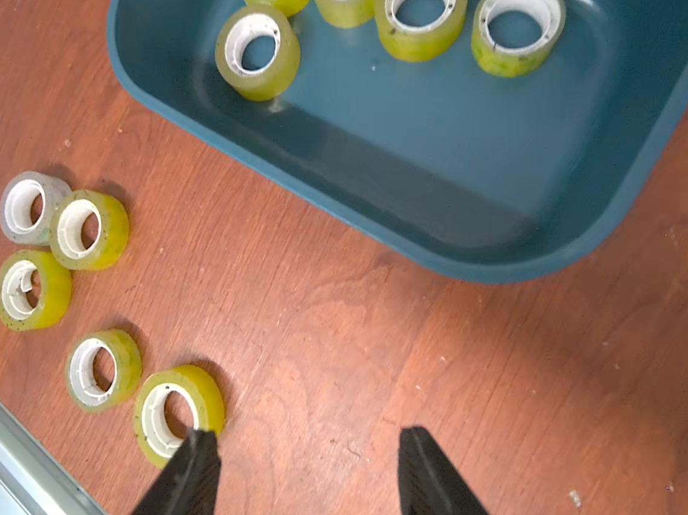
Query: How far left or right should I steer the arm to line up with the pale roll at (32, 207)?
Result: The off-center distance of the pale roll at (32, 207) from the gripper centerline is 0.205 m left.
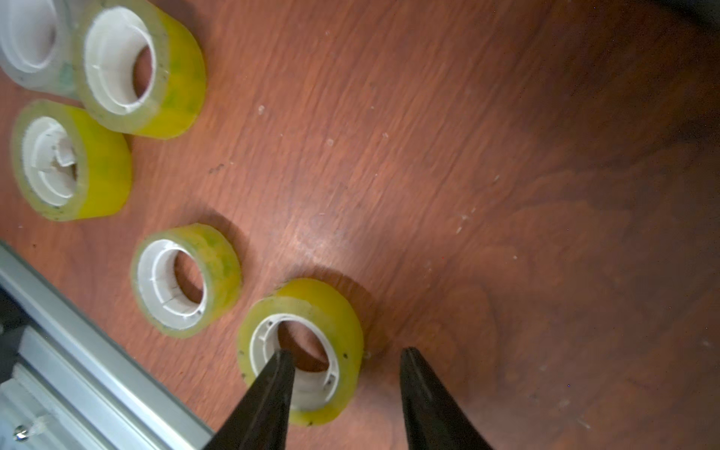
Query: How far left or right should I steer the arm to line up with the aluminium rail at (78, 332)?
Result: The off-center distance of the aluminium rail at (78, 332) from the gripper centerline is 0.156 m left.
